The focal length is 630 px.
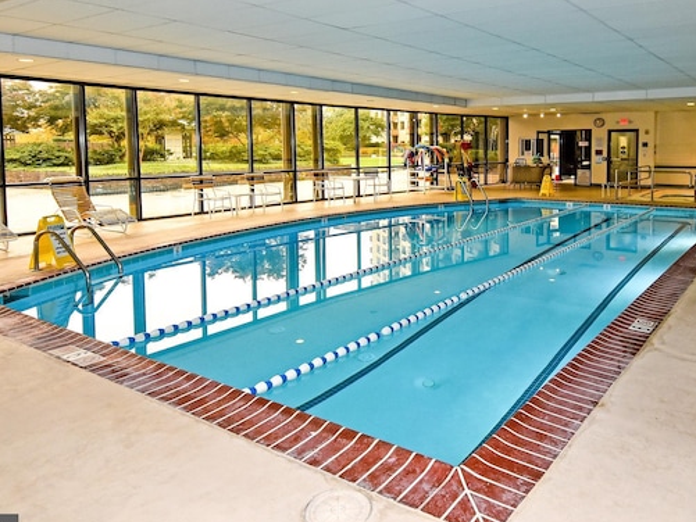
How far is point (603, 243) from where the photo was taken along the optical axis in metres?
9.18

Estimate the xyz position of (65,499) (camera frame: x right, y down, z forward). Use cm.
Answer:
(-100, 85, 231)

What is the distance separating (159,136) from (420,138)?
837 centimetres

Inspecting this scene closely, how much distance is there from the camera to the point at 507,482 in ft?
7.79

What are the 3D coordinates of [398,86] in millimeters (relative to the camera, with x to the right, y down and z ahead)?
(938, -3265, 11777)

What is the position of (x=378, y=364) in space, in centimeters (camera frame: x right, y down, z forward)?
(22, 74, 456)

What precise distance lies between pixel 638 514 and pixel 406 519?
2.54ft

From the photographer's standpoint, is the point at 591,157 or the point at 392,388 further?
the point at 591,157

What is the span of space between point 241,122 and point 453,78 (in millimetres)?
4530

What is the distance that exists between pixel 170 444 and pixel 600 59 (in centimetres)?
775

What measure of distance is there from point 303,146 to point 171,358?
9764 mm

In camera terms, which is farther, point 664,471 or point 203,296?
point 203,296

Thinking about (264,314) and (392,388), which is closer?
(392,388)

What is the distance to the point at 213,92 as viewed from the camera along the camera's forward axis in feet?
37.3

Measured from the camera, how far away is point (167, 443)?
2.71 m

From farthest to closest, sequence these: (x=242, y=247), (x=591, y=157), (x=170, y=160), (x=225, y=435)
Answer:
1. (x=591, y=157)
2. (x=170, y=160)
3. (x=242, y=247)
4. (x=225, y=435)

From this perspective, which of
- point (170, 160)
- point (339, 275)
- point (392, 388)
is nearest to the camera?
point (392, 388)

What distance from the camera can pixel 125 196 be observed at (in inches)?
444

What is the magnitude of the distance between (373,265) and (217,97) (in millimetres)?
5998

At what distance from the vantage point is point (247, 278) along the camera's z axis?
713 cm

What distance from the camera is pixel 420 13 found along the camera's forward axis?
216 inches

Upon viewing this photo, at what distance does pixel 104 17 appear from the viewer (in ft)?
18.6

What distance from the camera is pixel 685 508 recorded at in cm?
213
